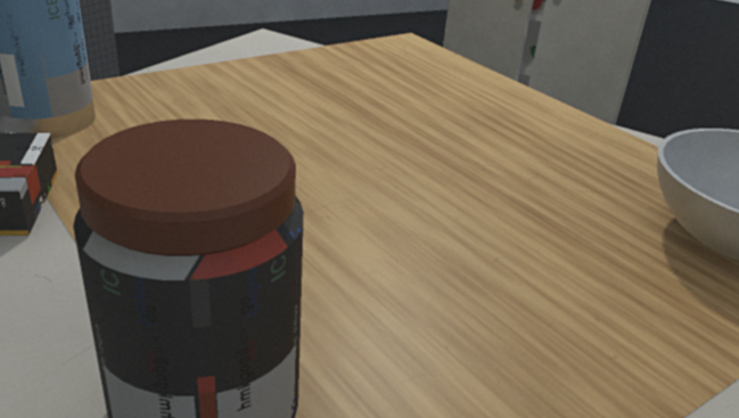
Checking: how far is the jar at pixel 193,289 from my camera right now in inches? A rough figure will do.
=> approximately 8 inches
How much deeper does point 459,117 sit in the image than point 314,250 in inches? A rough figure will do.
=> approximately 7 inches
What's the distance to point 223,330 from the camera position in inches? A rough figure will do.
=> approximately 8 inches
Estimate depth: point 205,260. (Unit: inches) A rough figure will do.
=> approximately 8 inches
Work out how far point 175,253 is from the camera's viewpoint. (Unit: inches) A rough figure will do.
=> approximately 8 inches
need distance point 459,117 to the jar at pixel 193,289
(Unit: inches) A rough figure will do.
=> approximately 15 inches
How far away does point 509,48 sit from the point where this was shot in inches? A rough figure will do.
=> approximately 84 inches
